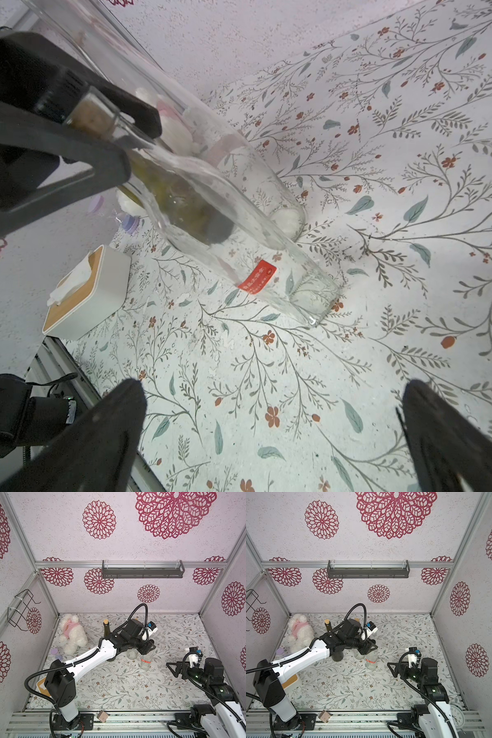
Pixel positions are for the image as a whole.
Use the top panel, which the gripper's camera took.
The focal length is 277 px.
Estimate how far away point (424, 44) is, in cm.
39.5
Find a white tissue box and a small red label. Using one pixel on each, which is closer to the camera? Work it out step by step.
White tissue box: at (96, 289), depth ≈ 51.7 cm
Small red label: at (256, 276), depth ≈ 22.5 cm
Depths: 22.5 < 51.7
Closer to the camera: small red label
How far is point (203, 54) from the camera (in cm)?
74.0
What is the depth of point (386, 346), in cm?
25.3
